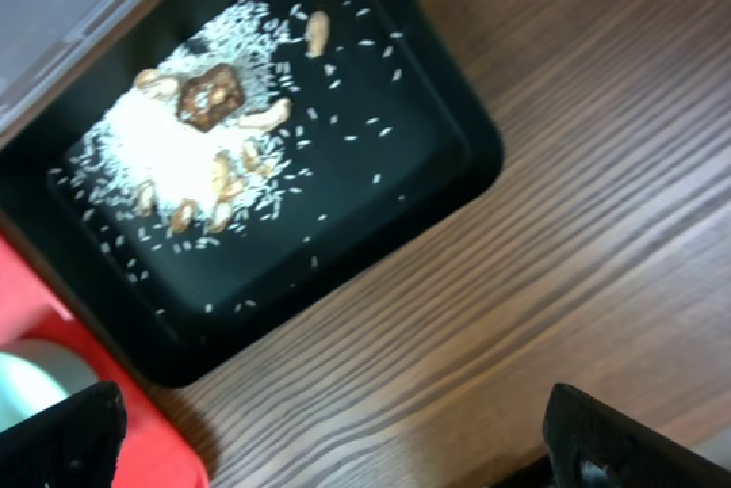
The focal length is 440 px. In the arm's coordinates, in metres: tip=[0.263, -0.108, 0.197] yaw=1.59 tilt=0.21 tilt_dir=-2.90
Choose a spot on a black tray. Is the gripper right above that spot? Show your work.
Black tray: pixel (439, 156)
Where the gripper would land: (350, 227)
Offset right in the image ≈ 0.056 m
Offset up in the image ≈ 0.047 m
Image right, in the arm's axes = (cos(yaw), sin(yaw)) = (cos(1.59), sin(1.59)) = (-0.019, 1.000)
Image up, in the arm's axes = (-sin(yaw), cos(yaw)) = (-1.000, -0.019)
Move = offset right × image right + offset up × image up = 0.056 × (-0.019, 1.000) + 0.047 × (-1.000, -0.019) = (-0.048, 0.055) m
New position = tip + move = (0.263, -0.108) + (-0.048, 0.055) = (0.215, -0.053) m
Length of the move = √((-0.048)² + 0.055²) = 0.073 m
Lined up (within 0.02 m)? 0.073 ≥ 0.02, so no
